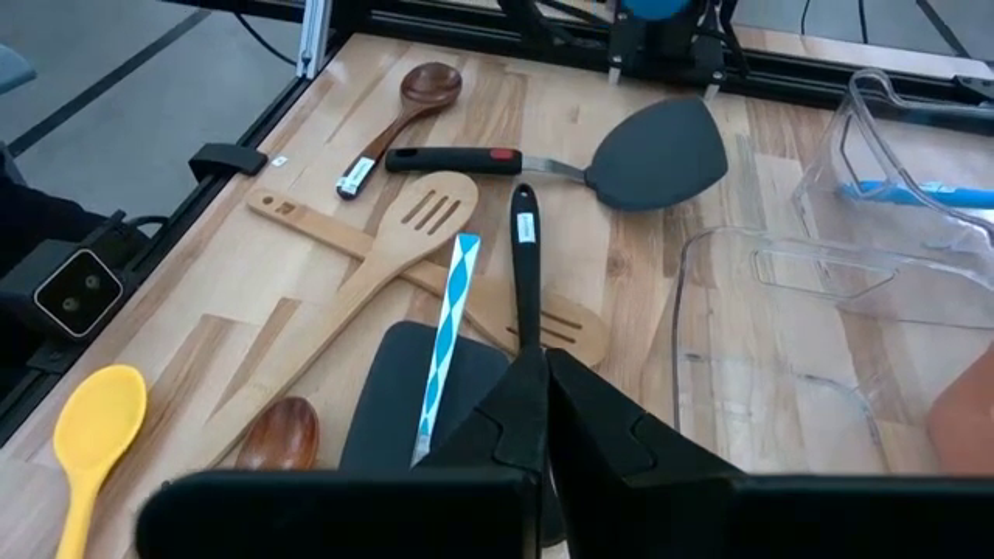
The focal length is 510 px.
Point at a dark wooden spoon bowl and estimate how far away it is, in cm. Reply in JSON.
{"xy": [281, 440], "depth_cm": 27.5}
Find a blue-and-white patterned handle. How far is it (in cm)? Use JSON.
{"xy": [468, 241], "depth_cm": 30.6}
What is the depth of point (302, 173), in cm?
43.4
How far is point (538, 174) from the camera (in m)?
0.451
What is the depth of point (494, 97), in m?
0.528
